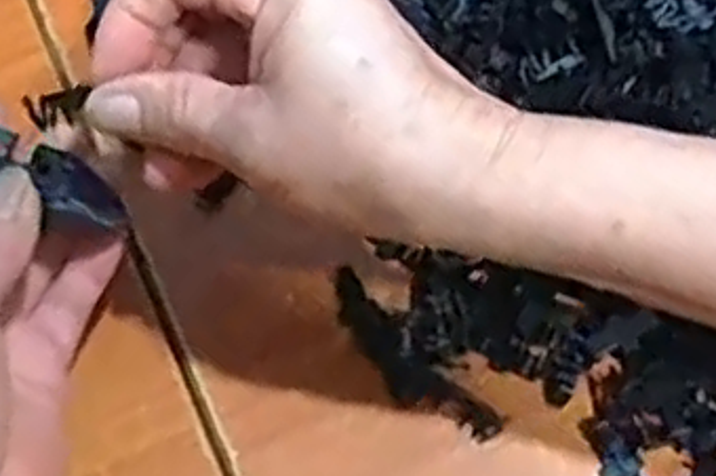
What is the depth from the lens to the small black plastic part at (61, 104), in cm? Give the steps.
Edges: (22, 104), (92, 88)
True size across the view ≈ 2.2 cm
Apparent size = √((92 − 22)² + (104 − 88)²) = 72 px
Focal length ≈ 1220 px
Distance from the camera = focal length × true size ÷ apparent size = 1220 × 2.2 ÷ 72 = 37.3 cm
